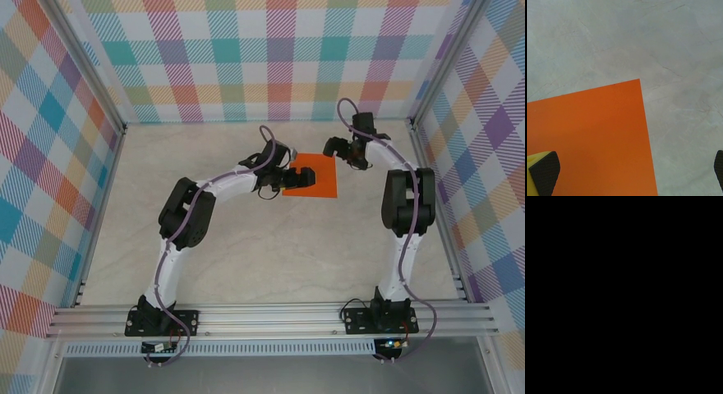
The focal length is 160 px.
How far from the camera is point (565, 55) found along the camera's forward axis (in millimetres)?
187

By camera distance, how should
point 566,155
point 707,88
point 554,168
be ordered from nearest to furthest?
point 554,168
point 707,88
point 566,155

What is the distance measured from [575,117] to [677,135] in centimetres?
11.0

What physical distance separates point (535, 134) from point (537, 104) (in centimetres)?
3.6

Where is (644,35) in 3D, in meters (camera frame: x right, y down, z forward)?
(0.019, -0.060, 0.153)

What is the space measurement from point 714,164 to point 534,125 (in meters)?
0.20

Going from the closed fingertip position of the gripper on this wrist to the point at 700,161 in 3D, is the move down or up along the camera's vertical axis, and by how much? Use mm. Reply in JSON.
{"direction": "down", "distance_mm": 19}

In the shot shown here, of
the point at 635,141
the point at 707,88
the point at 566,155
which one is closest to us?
the point at 707,88

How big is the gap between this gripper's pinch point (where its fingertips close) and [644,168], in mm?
67

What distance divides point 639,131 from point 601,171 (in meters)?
0.06

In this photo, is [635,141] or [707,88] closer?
[707,88]

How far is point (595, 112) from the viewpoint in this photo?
17.1 centimetres

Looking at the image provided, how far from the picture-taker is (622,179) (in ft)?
0.52

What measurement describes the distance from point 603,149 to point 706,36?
144mm

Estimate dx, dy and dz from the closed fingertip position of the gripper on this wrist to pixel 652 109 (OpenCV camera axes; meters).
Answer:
(0.019, -0.024, 0.056)

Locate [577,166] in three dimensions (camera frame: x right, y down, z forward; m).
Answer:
(-0.052, 0.075, 0.178)

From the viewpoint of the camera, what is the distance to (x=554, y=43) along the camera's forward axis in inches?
7.61

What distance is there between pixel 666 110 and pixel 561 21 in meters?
0.16

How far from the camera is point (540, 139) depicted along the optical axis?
19.8 cm

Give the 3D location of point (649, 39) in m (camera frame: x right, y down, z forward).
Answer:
(0.024, -0.056, 0.151)

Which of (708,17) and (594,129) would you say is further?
(594,129)

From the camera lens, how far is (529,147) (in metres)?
0.20

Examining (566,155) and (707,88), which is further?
(566,155)

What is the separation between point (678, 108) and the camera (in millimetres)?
140

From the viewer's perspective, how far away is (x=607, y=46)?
168mm

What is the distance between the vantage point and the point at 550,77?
0.638 feet

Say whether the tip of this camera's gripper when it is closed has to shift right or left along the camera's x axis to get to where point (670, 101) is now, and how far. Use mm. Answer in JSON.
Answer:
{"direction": "right", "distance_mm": 35}
